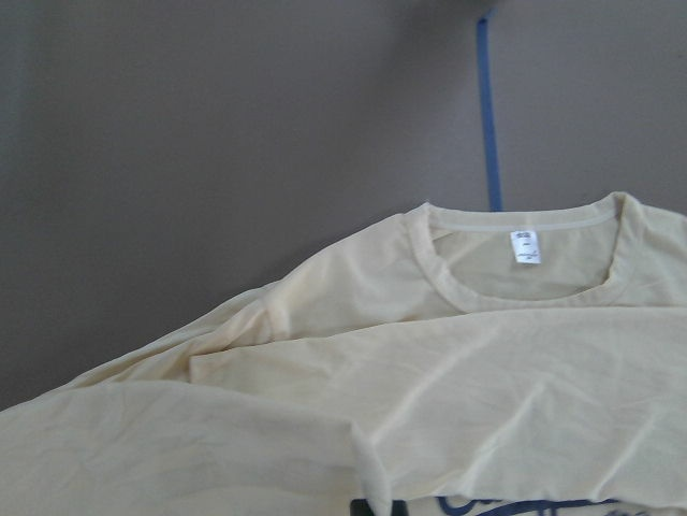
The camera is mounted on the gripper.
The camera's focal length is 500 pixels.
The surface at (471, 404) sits 13 in from the camera.
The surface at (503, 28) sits 17 in from the camera.
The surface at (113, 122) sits 15 in from the camera.
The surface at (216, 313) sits 13 in from the camera.
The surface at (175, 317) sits 13 in from the camera.
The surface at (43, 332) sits 13 in from the camera.
